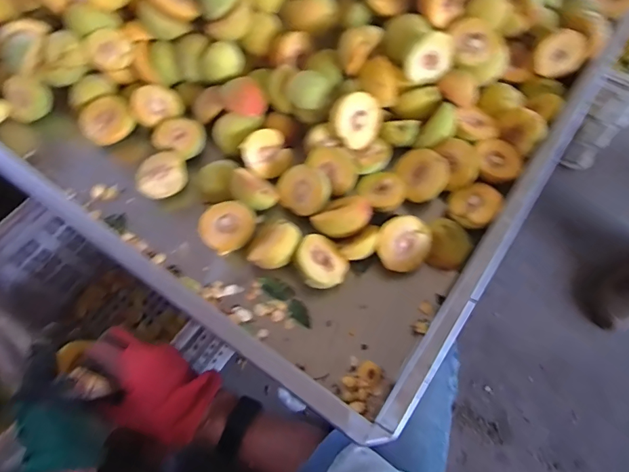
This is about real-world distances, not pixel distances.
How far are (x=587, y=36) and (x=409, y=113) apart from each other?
267mm

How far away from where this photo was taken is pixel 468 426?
78.3 cm

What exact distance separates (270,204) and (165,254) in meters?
0.137

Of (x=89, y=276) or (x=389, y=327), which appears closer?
(x=389, y=327)

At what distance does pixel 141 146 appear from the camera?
1.945ft

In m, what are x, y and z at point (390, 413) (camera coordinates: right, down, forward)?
(0.070, 0.163, 0.389)

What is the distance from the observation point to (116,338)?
436 millimetres

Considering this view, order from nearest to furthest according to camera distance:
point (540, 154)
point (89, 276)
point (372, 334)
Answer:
1. point (372, 334)
2. point (540, 154)
3. point (89, 276)

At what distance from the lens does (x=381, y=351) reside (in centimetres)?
46.5

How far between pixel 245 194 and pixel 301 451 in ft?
0.934

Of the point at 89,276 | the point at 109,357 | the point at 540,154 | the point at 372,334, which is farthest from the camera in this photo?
the point at 89,276

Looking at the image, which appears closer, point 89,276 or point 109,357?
point 109,357

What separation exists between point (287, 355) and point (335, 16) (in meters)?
0.443

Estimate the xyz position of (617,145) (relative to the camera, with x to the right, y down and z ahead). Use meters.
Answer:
(1.069, -0.319, 1.497)

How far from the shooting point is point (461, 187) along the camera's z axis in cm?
52.5

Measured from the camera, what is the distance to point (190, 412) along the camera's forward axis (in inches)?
17.04

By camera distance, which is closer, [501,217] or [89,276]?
[501,217]

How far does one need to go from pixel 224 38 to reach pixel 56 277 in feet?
1.833

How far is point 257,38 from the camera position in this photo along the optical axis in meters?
0.566

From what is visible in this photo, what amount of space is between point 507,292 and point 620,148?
967mm

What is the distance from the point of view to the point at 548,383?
800 mm

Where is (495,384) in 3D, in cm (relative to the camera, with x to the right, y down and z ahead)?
(34.9, 28.6, 82.0)

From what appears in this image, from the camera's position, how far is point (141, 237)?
514 mm
